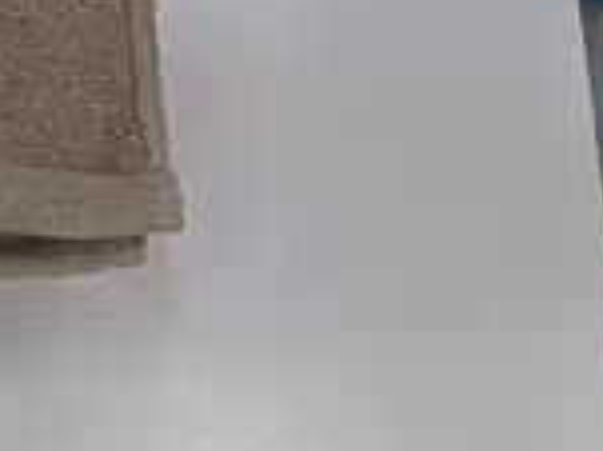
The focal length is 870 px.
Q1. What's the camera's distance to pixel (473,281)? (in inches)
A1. 14 inches

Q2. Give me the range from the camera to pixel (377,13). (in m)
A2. 0.32 meters

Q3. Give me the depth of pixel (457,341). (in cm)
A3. 33 centimeters

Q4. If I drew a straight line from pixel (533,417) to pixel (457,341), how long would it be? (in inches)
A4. 2 inches

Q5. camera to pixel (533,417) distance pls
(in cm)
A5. 36 centimeters

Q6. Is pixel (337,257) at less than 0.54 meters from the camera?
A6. yes

